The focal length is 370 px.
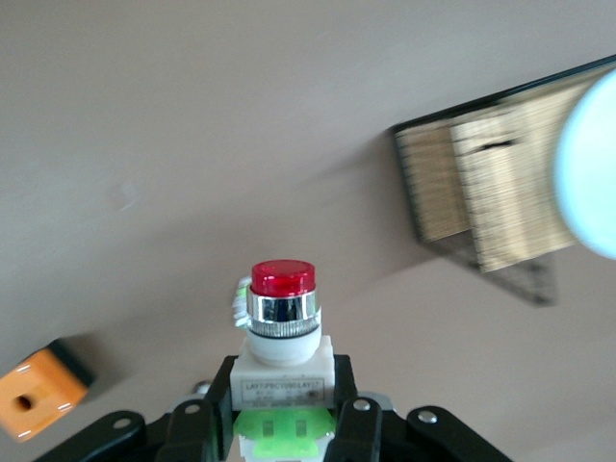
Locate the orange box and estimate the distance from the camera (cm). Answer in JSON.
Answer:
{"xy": [37, 390], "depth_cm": 42.9}

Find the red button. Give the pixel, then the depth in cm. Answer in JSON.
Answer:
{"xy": [283, 331], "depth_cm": 13.3}

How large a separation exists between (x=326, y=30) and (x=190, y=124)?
7.87 inches

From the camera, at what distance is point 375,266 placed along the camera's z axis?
1.670 ft

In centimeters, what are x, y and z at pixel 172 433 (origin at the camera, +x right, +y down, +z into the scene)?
(-3.8, 5.5, 10.2)

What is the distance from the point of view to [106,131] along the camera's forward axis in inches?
17.43

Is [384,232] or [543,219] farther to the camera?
[384,232]

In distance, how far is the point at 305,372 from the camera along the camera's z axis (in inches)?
5.29

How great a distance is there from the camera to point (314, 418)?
0.137m

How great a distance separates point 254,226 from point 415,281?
0.234 meters

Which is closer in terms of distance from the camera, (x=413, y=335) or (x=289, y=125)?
(x=289, y=125)

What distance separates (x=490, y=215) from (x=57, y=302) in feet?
1.710

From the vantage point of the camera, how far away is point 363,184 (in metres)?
0.486

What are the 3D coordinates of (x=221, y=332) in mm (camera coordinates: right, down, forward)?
(-121, 132, 506)

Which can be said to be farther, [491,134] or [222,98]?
[222,98]

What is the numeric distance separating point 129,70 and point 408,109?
340 mm

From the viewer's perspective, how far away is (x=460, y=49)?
465 mm

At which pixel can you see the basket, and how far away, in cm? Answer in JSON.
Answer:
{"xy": [481, 192], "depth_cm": 33.9}

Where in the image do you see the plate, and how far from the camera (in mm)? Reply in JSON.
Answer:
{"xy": [589, 172], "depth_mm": 339}

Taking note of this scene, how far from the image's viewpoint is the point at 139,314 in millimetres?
489

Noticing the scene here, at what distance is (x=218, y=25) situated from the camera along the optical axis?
43.3 centimetres
